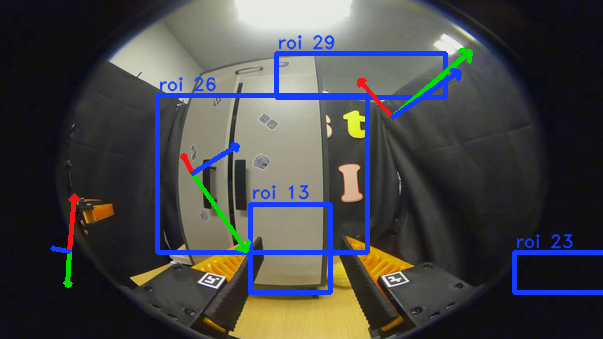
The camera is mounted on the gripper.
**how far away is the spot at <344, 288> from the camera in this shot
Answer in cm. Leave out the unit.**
49.0

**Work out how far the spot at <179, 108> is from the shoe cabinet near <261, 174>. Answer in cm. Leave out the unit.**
137.1

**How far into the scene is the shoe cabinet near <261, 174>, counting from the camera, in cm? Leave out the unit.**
41.3

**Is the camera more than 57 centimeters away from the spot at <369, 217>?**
yes

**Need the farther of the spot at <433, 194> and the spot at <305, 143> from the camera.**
spot at <433, 194>

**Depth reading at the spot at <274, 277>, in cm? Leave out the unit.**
39.3

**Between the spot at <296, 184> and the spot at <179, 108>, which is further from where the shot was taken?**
spot at <179, 108>

